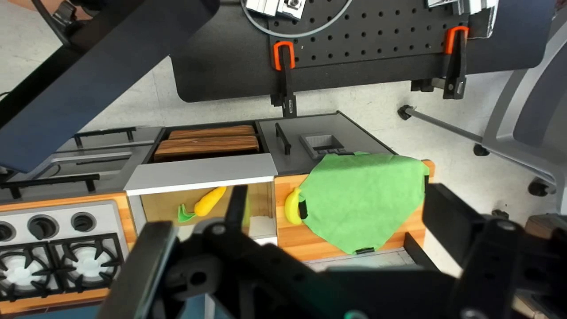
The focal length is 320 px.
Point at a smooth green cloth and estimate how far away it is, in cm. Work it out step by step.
Position in the image: (363, 189)
Edges: (364, 153), (364, 248)
Size in pixels = 248 - 153 = 95 px
Actual size ≈ 25.0 cm
Depth = focal length × actual size / size in pixels = 320 × 25.0 / 95 = 84.2 cm
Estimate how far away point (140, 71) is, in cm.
20.0
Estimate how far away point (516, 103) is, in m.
0.943
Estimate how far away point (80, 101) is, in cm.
19.7
